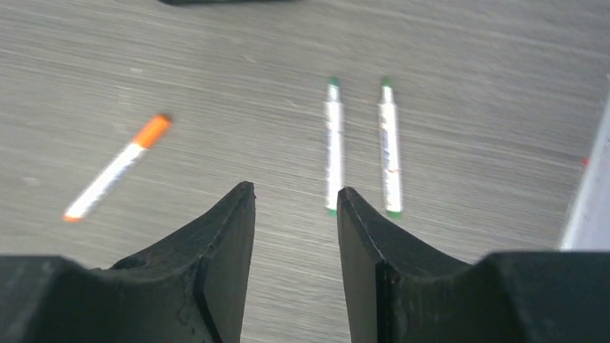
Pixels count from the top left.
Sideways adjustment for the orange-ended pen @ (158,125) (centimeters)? Left by 11.4 centimeters
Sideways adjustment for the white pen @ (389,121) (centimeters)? Right by 7.2 centimeters
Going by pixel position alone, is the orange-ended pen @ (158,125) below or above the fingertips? Above
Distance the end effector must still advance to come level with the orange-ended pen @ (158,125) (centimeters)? About 13.4 centimeters
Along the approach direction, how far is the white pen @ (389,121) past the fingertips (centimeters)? About 13.0 centimeters
